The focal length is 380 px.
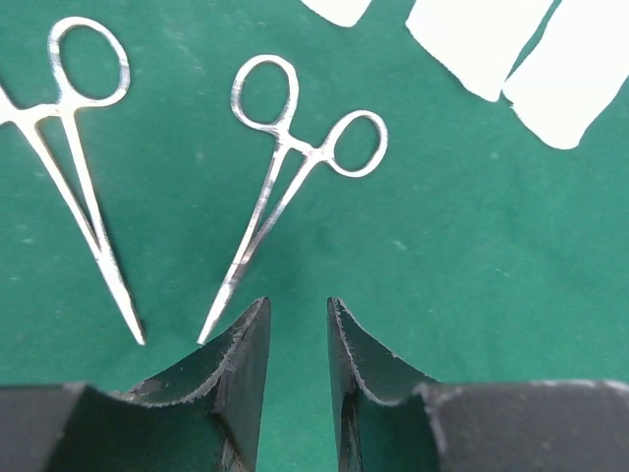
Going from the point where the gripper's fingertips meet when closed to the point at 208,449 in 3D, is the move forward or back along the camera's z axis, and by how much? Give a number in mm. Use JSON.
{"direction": "back", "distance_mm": 89}

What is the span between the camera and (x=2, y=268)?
150 millimetres

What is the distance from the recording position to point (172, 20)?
0.441 feet

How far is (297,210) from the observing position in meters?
0.167

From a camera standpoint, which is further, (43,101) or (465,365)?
(465,365)

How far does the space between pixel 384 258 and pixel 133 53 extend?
133mm

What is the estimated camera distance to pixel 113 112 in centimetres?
14.0

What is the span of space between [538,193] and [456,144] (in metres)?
0.055

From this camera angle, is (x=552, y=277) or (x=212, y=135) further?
(x=552, y=277)

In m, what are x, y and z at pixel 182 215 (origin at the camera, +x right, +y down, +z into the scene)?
(-0.057, -0.010, 0.158)

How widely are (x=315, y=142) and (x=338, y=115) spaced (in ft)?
0.047

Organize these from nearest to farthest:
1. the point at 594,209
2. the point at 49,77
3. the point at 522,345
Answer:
the point at 49,77 < the point at 594,209 < the point at 522,345

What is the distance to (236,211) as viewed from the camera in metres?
0.162

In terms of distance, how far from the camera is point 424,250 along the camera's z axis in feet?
0.616

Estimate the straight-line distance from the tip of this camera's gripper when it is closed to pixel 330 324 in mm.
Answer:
29

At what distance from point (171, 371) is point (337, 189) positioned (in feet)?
0.354

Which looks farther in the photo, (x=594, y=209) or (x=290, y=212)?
(x=594, y=209)

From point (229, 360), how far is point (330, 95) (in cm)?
11.2

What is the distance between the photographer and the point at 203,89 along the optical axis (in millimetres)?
144

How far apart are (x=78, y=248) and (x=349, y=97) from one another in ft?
0.412

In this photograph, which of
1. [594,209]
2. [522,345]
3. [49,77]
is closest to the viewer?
[49,77]

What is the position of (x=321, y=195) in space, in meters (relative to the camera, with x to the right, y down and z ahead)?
(0.000, -0.019, 0.168)

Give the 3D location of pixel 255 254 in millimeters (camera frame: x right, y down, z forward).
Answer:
(-29, 7, 170)

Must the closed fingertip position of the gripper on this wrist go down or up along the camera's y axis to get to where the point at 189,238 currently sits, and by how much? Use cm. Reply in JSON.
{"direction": "up", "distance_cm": 2.5}

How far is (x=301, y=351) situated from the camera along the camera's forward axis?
0.192 m

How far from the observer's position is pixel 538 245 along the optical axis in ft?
0.661

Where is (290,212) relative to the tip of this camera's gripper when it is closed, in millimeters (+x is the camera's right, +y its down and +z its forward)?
(-5, -36, 19)
